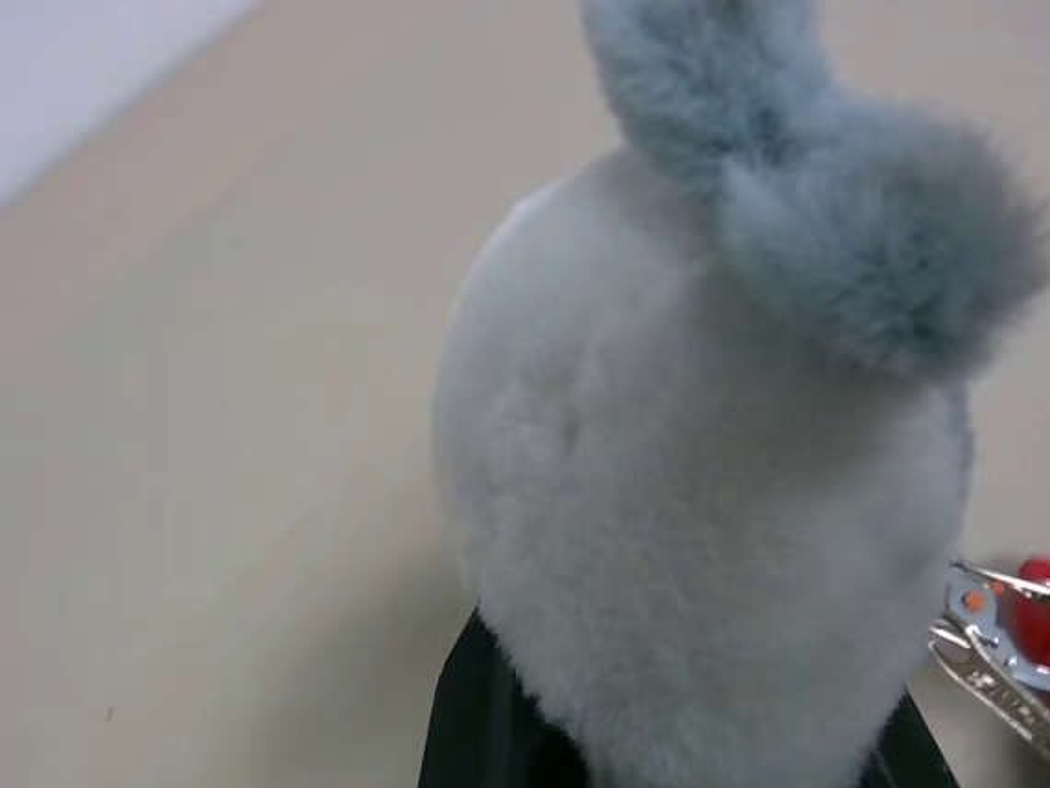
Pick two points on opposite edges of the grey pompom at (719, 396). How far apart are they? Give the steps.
True span ≈ 6.1 cm
Opposite edges: (589, 763), (833, 80)
Span in pixels = √((833 − 589)² + (763 − 80)²) = 725 px
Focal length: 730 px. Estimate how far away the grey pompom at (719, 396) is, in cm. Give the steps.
Depth = focal length × true span ÷ span in pixels = 730 × 6.1 ÷ 725 = 6.1 cm
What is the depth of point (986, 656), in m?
0.117
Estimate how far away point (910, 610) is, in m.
0.060
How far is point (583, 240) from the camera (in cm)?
6.9
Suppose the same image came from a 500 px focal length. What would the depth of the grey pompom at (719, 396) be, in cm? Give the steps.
Depth = focal length × true span ÷ span in pixels = 500 × 6.1 ÷ 725 = 4.2 cm
